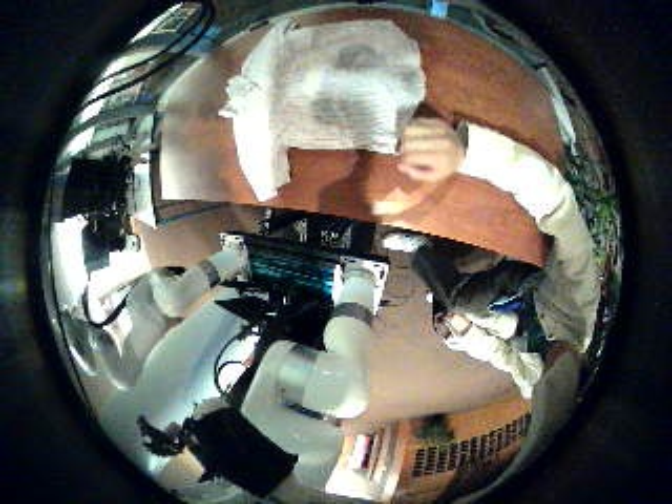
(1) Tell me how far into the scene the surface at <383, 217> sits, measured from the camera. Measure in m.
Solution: roughly 0.307 metres
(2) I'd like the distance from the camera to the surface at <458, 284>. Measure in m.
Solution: roughly 0.527 metres
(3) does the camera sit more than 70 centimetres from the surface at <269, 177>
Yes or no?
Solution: no
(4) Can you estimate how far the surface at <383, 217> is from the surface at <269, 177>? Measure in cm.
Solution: roughly 25.8 centimetres
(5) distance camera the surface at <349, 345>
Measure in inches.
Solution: roughly 9.0 inches
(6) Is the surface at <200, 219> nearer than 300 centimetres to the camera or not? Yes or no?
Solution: yes
